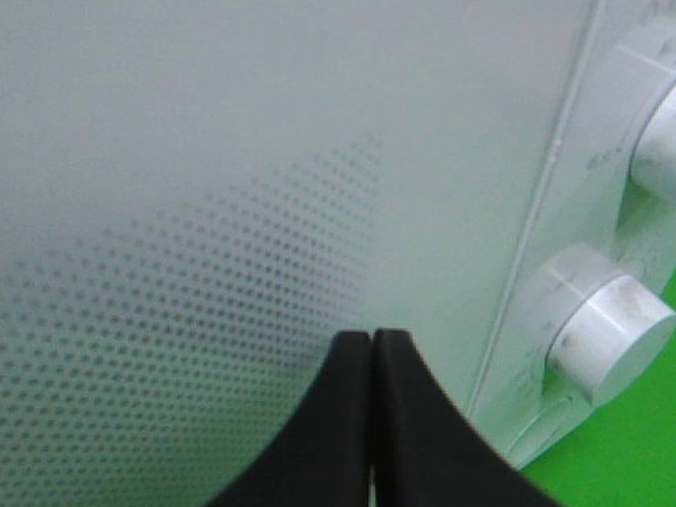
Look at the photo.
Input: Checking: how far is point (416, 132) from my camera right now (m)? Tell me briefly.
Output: Estimated at 0.119 meters.
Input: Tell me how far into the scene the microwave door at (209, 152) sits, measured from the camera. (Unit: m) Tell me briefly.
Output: About 0.094 meters.
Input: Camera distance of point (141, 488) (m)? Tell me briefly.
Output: 0.124 meters, roughly.
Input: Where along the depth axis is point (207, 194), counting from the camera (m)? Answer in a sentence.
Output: It's about 0.097 meters away.
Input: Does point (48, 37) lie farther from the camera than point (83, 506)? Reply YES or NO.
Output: NO.
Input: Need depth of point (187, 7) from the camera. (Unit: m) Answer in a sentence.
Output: It's about 0.081 meters away.
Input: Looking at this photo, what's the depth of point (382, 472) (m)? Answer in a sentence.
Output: The depth is 0.097 meters.
